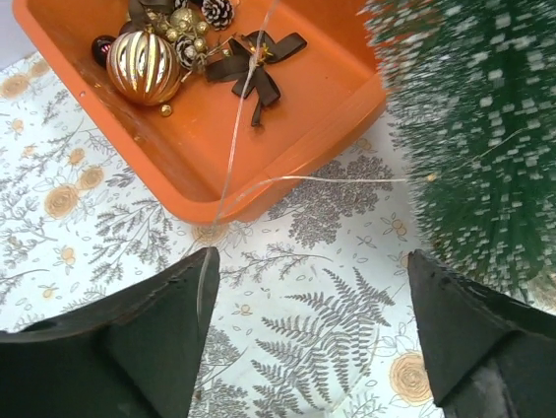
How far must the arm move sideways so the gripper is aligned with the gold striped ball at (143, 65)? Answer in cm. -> Left by 17.7 centimeters.
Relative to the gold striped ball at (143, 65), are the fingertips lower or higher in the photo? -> Lower.
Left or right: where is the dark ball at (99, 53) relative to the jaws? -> Left.
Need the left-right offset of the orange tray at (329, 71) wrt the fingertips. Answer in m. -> Right by 0.014 meters.
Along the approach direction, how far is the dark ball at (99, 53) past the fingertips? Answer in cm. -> 34.9 centimeters.
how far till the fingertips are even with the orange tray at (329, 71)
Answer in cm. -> 31.8 centimeters.
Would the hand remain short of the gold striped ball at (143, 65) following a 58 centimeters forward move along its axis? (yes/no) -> No.
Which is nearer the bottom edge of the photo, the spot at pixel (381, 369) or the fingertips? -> The spot at pixel (381, 369).
